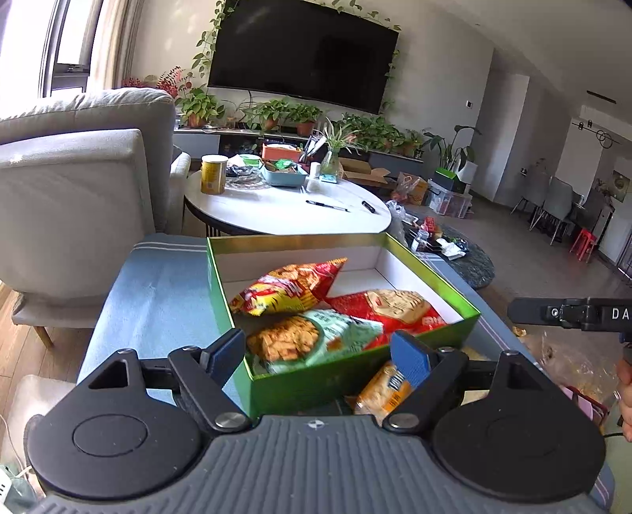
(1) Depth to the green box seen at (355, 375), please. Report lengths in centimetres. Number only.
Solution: 24.5
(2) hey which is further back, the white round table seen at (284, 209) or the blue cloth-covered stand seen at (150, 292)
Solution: white round table
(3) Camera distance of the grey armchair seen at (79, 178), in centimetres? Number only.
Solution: 33.5
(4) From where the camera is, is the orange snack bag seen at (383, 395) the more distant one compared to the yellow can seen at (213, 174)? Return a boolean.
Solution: False
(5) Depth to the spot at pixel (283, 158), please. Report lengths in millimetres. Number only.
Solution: 1253
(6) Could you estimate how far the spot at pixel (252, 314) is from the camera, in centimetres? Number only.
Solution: 28.0
